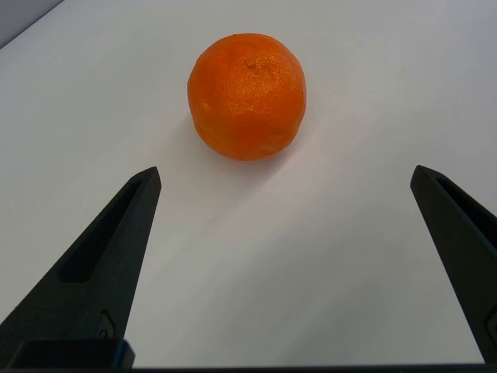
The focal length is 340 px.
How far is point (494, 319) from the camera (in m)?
0.08
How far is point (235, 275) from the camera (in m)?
0.23
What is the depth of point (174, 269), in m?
0.23
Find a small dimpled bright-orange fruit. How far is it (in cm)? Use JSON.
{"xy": [247, 97], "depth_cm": 17.9}
